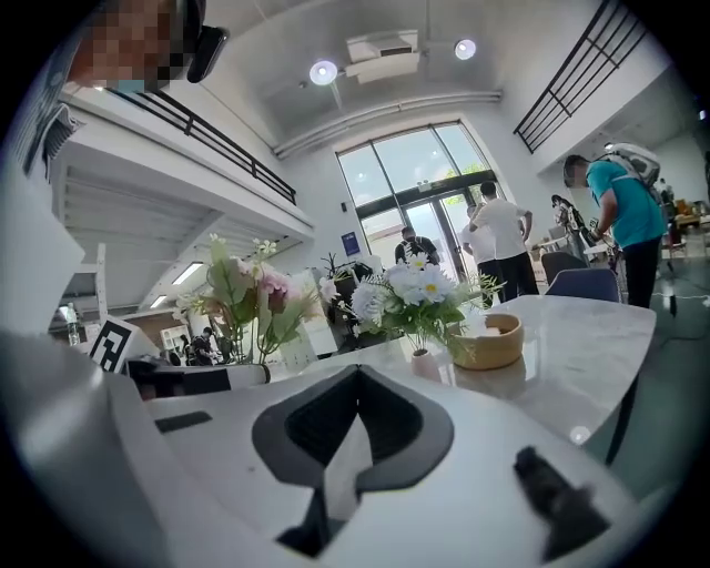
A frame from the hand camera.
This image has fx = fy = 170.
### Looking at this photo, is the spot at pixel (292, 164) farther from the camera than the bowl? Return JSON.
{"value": true}

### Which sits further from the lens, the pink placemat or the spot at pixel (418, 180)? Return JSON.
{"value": null}

